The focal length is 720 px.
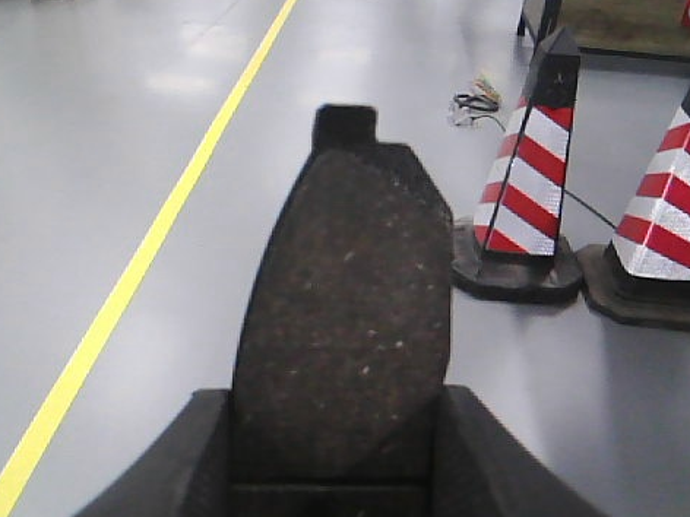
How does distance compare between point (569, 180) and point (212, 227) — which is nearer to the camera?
point (212, 227)

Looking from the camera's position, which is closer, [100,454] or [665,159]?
[100,454]

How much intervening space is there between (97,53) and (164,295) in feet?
6.547

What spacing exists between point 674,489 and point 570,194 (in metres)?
1.269

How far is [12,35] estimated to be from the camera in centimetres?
350.1

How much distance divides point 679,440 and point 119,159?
1858mm

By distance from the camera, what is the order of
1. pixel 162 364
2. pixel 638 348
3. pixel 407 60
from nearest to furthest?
pixel 162 364 < pixel 638 348 < pixel 407 60

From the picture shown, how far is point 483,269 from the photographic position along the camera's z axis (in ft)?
6.317

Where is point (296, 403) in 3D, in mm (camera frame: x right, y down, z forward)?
(-8, 23, 115)

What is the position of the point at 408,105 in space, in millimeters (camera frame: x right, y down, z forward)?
(269, -649, 3075)

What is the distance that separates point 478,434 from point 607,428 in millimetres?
1570

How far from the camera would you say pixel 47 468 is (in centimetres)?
133.6

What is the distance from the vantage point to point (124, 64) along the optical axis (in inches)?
128.47

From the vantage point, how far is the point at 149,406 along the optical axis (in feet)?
4.860

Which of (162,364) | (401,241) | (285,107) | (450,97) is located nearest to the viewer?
(401,241)

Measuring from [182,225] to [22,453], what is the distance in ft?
2.906

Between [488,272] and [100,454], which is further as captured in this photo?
[488,272]

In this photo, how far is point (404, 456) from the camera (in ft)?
0.377

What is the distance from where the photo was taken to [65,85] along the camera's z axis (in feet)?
9.794

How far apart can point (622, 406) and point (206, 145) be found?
1.646m

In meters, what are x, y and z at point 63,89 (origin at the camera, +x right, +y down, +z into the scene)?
(-1.145, -0.688, 2.937)

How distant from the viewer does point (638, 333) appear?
1.842 m

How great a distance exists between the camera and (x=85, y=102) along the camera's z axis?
284.8 cm
